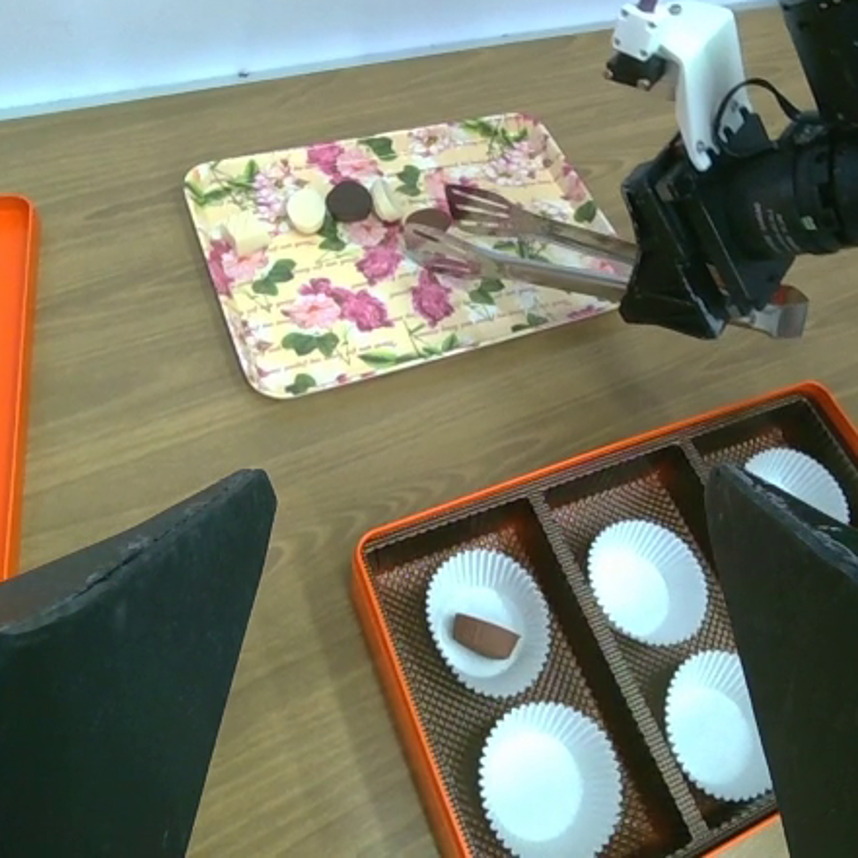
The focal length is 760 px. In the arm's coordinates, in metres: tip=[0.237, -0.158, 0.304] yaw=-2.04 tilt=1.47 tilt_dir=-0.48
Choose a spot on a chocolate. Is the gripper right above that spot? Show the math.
Chocolate: pixel (495, 643)
Where the gripper would land: (404, 729)
Offset right in the image ≈ 0.046 m
Offset up in the image ≈ 0.048 m
Image right, in the arm's axes = (cos(yaw), sin(yaw)) = (cos(-2.04), sin(-2.04)) = (-0.452, -0.892)
Image up, in the arm's axes = (-sin(yaw), cos(yaw)) = (0.892, -0.452)
Move = offset right × image right + offset up × image up = 0.046 × (-0.452, -0.892) + 0.048 × (0.892, -0.452) = (0.022, -0.063) m
Goal = tip + move = (0.237, -0.158) + (0.022, -0.063) = (0.259, -0.221) m
Distance to move = √(0.022² + (-0.063)²) = 0.067 m
Lined up (within 0.02 m)? 0.067 ≥ 0.02, so no
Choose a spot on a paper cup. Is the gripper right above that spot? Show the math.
Paper cup: pixel (551, 785)
Where the gripper would land: (404, 729)
Offset right in the image ≈ 0.074 m
Offset up in the image ≈ -0.021 m
Image right, in the arm's axes = (cos(yaw), sin(yaw)) = (cos(-2.04), sin(-2.04)) = (-0.452, -0.892)
Image up, in the arm's axes = (-sin(yaw), cos(yaw)) = (0.892, -0.452)
Move = offset right × image right + offset up × image up = 0.074 × (-0.452, -0.892) + (-0.021) × (0.892, -0.452) = (-0.052, -0.057) m
Goal = tip + move = (0.237, -0.158) + (-0.052, -0.057) = (0.185, -0.215) m
Distance to move = √((-0.052)² + (-0.057)²) = 0.077 m
Lined up (within 0.02 m)? 0.077 ≥ 0.02, so no
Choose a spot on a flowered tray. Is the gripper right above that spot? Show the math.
Flowered tray: pixel (329, 308)
Where the gripper would land: (404, 729)
Offset right in the image ≈ -0.066 m
Offset up in the image ≈ 0.270 m
Image right, in the arm's axes = (cos(yaw), sin(yaw)) = (cos(-2.04), sin(-2.04)) = (-0.452, -0.892)
Image up, in the arm's axes = (-sin(yaw), cos(yaw)) = (0.892, -0.452)
Move = offset right × image right + offset up × image up = -0.066 × (-0.452, -0.892) + 0.270 × (0.892, -0.452) = (0.271, -0.063) m
Goal = tip + move = (0.237, -0.158) + (0.271, -0.063) = (0.508, -0.221) m
Distance to move = √(0.271² + (-0.063)²) = 0.278 m
Lined up (within 0.02 m)? 0.278 ≥ 0.02, so no
